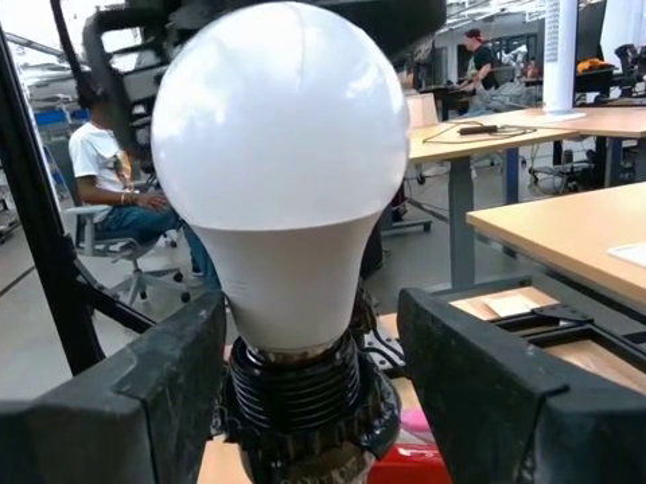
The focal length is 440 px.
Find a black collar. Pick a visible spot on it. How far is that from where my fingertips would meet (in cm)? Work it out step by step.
Where the fingertips would meet: at (315, 311), depth ≈ 10.9 cm
Black collar: at (296, 394), depth ≈ 10.8 cm
Ahead = object depth - fingertip depth = 10.8 - 10.9 = -0.1 cm
Right of the fingertips ≈ -0.5 cm
Down from the fingertips ≈ 2.1 cm
Straight-line distance = sqrt(ahead^2 + right^2 + down^2) = sqrt((-0.1)^2 + (-0.5)^2 + 2.1^2) = 2.2 cm
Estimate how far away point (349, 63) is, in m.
0.086
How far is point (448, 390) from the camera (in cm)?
8.2
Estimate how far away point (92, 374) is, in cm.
6.5
